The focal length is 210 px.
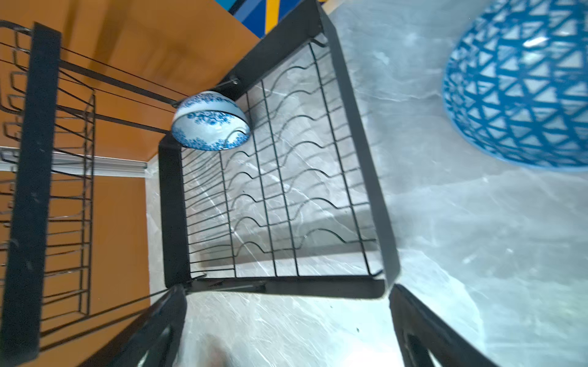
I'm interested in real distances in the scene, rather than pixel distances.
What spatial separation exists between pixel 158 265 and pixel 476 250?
26.86 inches

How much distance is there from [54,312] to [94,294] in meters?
0.07

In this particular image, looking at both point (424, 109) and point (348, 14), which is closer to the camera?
point (424, 109)

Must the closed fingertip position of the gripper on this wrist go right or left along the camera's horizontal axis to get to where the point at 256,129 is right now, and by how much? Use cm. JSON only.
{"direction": "left", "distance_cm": 5.1}

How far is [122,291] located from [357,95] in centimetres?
78.5

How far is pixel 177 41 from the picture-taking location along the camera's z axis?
327mm

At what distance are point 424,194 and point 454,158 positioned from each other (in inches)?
1.62

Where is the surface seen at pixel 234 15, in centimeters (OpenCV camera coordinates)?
(-7.8, -22.7, 30.8)

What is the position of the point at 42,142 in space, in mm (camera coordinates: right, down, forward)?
(-196, -27, 165)

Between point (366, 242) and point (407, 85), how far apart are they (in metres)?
0.17

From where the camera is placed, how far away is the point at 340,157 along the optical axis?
261 mm

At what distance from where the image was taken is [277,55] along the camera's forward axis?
0.961 feet

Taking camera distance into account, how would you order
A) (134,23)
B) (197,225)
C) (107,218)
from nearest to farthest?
(134,23) < (197,225) < (107,218)

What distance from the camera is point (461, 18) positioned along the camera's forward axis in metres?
0.20

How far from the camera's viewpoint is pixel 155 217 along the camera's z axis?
60.5cm

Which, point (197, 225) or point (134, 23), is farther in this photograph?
point (197, 225)

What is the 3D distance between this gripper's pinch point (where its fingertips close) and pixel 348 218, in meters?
0.17

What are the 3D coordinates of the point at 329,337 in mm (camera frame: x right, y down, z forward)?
(54, 187, 258)

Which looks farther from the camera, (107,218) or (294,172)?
(107,218)

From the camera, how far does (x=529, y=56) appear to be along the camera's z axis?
0.16 m

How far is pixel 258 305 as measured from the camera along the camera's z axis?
0.33m

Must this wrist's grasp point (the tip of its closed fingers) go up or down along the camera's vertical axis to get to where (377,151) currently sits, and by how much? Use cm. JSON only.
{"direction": "up", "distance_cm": 7.8}

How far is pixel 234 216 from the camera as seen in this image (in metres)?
0.38

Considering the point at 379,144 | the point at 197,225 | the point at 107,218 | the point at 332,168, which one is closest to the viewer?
the point at 379,144

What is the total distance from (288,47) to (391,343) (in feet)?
1.16

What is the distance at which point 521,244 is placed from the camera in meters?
0.16

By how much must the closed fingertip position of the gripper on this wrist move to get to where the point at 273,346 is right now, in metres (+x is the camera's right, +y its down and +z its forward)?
(-0.019, 0.188, 0.216)
